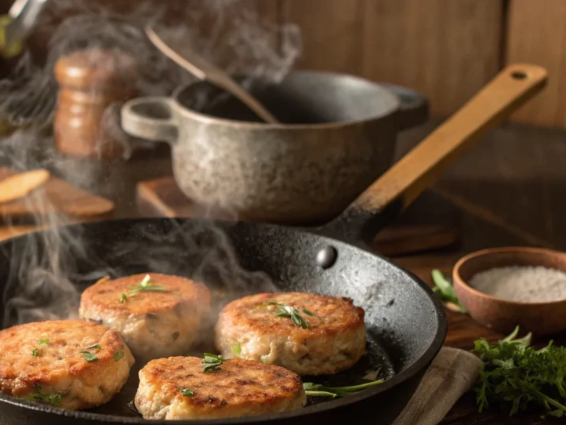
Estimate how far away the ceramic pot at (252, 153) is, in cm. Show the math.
Endpoints: (119, 119), (427, 119)
Real size ≈ 18.8 cm
Size in pixels = 427 - 119 = 308 px
Focal length ≈ 1770 px
Distance = focal length × real size / size in pixels = 1770 × 18.8 / 308 = 108.0 cm
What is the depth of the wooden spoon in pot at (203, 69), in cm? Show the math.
Endpoints: (144, 32), (276, 117)
Real size ≈ 10.1 cm
Size in pixels = √((276 - 144)² + (117 - 32)²) = 157 px
Distance = focal length × real size / size in pixels = 1770 × 10.1 / 157 = 113.9 cm
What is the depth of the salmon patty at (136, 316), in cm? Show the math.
Endpoints: (79, 316), (210, 316)
Real size ≈ 7.0 cm
Size in pixels = 210 - 79 = 131 px
Distance = focal length × real size / size in pixels = 1770 × 7.0 / 131 = 94.6 cm
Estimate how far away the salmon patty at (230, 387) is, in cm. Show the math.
Endpoints: (134, 394), (303, 385)
Real size ≈ 8.0 cm
Size in pixels = √((303 - 134)² + (394 - 385)²) = 169 px
Distance = focal length × real size / size in pixels = 1770 × 8.0 / 169 = 83.8 cm
